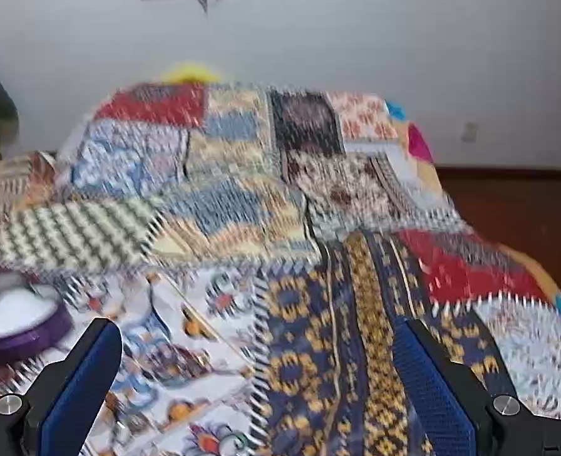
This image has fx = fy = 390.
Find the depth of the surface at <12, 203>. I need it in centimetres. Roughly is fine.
87 cm

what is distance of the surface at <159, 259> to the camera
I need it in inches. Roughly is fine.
14 in

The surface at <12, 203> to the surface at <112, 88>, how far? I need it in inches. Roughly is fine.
31 in

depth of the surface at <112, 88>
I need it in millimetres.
1446 mm

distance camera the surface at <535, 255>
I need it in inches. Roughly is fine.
52 in

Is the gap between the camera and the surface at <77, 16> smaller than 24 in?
nope

